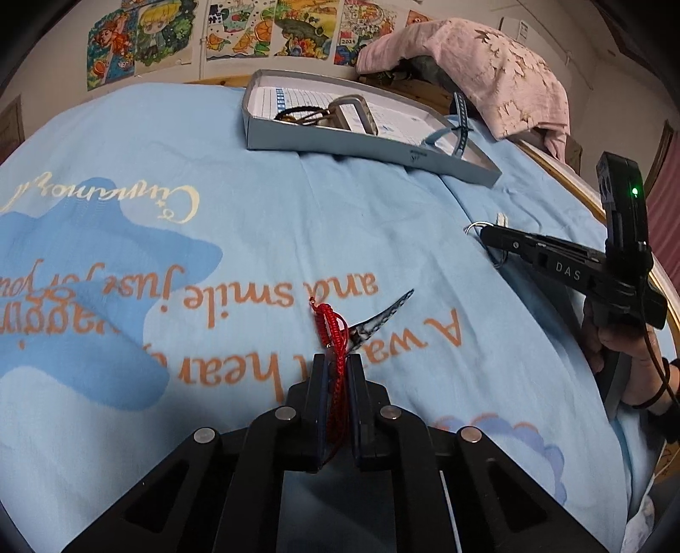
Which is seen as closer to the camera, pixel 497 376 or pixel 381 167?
pixel 497 376

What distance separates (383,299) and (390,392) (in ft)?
0.189

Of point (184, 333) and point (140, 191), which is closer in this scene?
point (184, 333)

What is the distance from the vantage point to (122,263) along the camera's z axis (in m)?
0.109

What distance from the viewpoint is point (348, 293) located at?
0.141m

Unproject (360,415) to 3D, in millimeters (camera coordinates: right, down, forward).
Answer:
(8, 37, 76)

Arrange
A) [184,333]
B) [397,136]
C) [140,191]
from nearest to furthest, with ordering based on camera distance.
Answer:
[184,333], [140,191], [397,136]

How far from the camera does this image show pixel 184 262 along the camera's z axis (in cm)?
13.4

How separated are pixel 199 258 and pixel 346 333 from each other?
0.097 meters

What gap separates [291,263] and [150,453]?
11.9 cm

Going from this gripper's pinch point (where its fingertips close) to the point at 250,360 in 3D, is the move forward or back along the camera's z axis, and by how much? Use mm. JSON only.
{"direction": "back", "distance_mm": 23}

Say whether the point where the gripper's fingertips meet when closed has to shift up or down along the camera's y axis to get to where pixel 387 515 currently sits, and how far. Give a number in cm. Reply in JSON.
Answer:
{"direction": "down", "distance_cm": 4.7}

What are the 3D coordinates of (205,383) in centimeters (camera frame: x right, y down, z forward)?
(-5.5, 3.7, 9.7)

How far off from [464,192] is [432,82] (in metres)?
0.675

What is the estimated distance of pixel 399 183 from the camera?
233 mm

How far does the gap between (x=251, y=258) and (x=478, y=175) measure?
31.4 centimetres

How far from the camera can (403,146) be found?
240 millimetres

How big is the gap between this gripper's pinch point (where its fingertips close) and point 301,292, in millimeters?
40

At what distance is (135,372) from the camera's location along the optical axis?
3.18 inches

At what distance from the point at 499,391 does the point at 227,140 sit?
0.298 meters

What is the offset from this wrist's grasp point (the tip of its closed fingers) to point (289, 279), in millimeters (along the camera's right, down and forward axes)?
(-24, -44, 6)

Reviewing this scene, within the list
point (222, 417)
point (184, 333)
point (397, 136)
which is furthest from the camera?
point (397, 136)

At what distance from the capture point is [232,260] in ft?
0.469

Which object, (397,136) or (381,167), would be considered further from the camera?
(397,136)

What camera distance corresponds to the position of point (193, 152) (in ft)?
0.615

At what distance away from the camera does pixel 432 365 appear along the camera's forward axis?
11.5 centimetres

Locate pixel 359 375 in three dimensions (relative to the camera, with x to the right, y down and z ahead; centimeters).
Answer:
(0.9, 3.0, 9.7)
